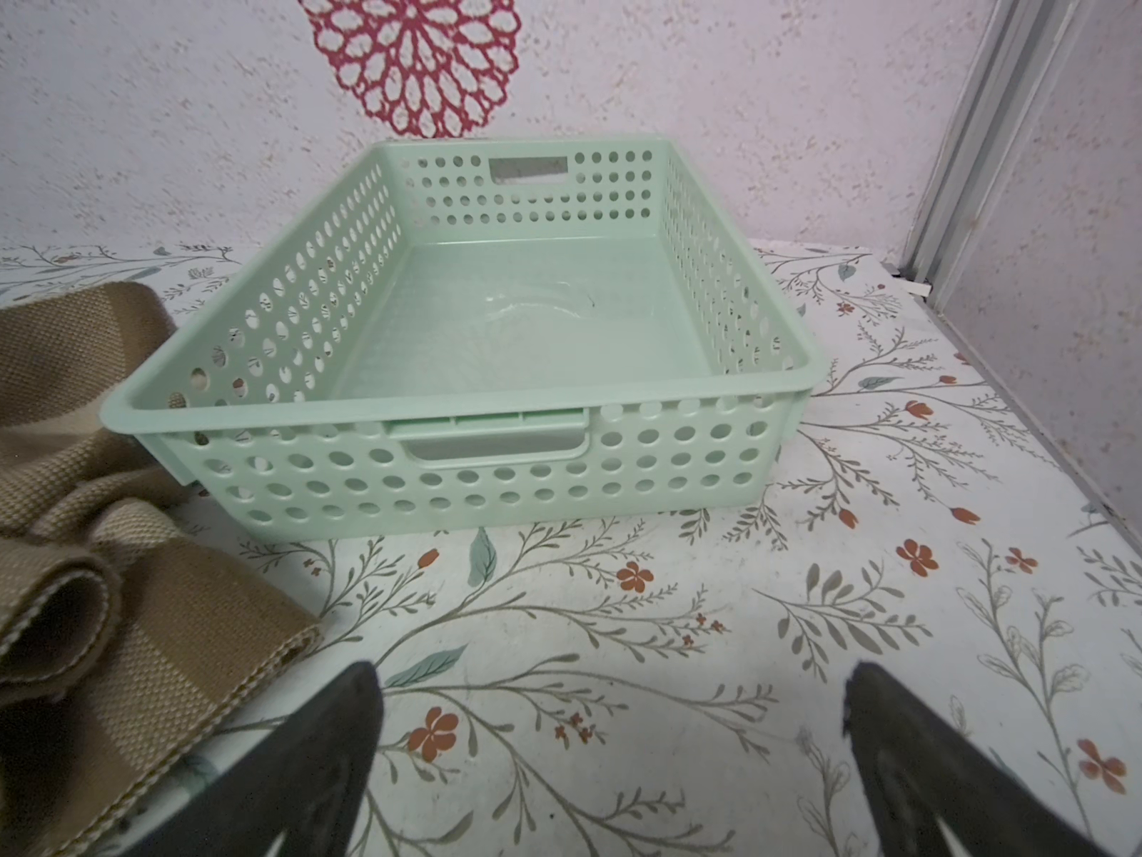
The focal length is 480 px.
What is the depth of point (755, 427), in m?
0.188
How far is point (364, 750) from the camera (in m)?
0.091
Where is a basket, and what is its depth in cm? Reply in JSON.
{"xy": [514, 337], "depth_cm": 34.3}
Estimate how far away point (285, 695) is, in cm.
17.7
